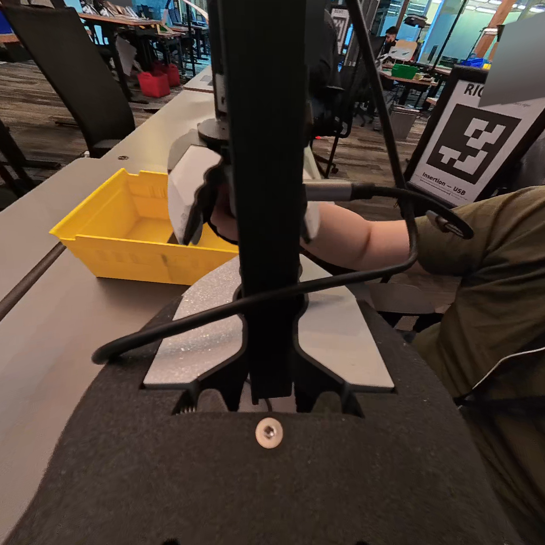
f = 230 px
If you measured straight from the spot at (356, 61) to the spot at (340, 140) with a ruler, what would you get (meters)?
2.05
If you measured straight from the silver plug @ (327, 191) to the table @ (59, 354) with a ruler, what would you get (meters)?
0.39
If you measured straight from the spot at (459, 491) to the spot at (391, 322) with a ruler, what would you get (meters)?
0.64
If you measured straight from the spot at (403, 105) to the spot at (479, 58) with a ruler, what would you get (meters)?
1.68
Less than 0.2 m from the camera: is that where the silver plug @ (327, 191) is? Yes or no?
Yes
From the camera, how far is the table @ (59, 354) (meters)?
0.30
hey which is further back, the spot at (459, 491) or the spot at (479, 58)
spot at (479, 58)
